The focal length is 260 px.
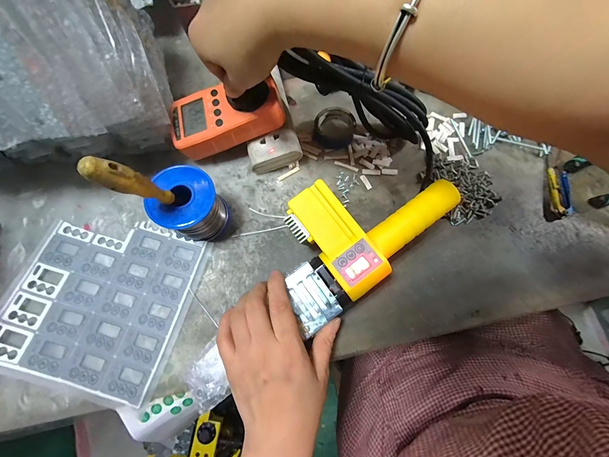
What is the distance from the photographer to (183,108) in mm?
304

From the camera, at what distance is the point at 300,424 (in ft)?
0.68

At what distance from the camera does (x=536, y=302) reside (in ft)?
0.96

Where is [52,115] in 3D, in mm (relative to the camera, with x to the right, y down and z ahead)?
(-199, -90, 208)

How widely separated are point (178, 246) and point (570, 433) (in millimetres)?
360

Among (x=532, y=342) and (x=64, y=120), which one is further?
(x=532, y=342)

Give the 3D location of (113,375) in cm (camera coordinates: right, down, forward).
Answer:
(-18.8, 14.5, 26.0)

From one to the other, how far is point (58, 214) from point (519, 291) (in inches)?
20.98

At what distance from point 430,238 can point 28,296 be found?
44.3 centimetres

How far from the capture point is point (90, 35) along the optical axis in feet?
0.72

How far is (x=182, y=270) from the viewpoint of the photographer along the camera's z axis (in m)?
0.29

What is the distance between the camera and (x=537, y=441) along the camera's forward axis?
0.18 metres

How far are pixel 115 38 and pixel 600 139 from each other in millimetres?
378

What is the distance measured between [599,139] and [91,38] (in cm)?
35.7

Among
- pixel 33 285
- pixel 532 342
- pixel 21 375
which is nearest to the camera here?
pixel 21 375

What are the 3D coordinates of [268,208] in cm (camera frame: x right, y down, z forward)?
(-4.4, -2.4, 31.8)

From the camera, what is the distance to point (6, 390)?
0.832ft

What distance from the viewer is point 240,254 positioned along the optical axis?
30.0 cm

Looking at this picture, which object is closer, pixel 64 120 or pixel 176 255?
pixel 64 120

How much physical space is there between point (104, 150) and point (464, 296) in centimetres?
45.8

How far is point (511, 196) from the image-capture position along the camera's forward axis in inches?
12.98

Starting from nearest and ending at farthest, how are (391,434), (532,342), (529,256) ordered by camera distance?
(529,256), (391,434), (532,342)

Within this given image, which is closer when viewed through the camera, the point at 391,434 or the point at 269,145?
the point at 269,145
